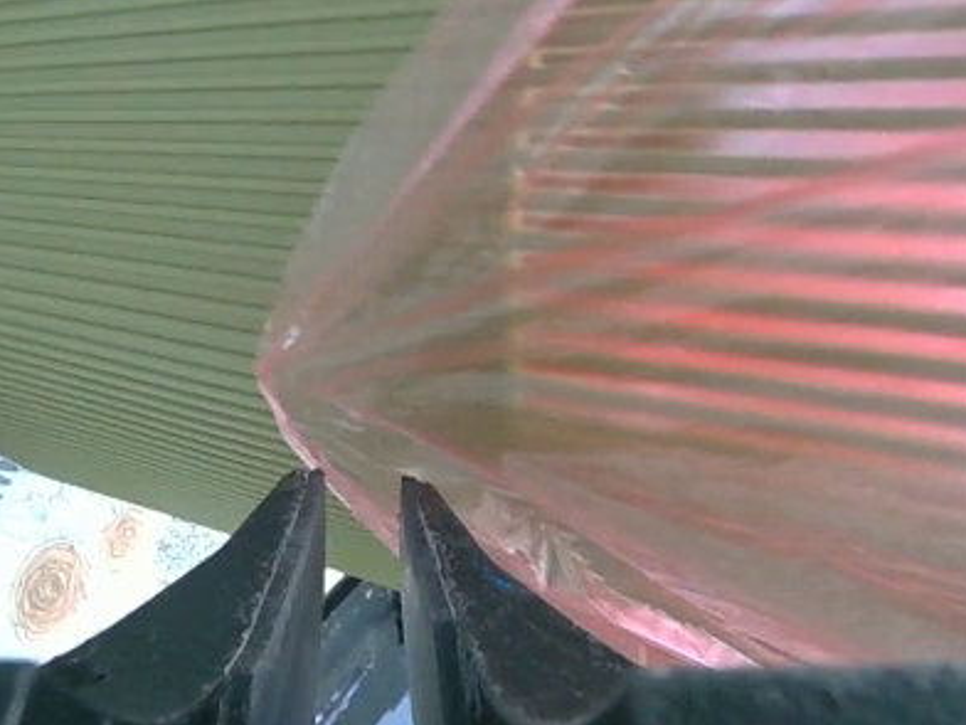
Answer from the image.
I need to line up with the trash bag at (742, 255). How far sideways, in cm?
Right: 4.6 centimetres

